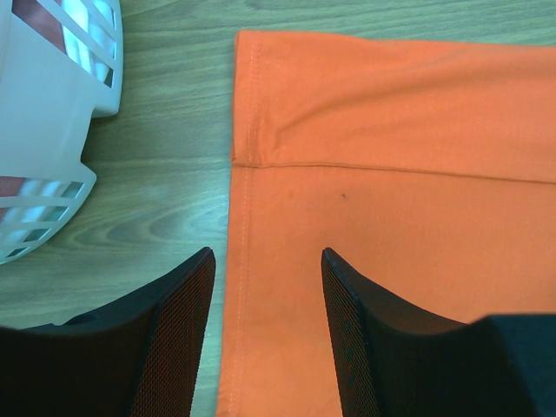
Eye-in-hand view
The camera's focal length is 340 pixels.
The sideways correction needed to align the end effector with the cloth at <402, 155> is 10.0 cm right.
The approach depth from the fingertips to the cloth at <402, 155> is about 11.8 cm.
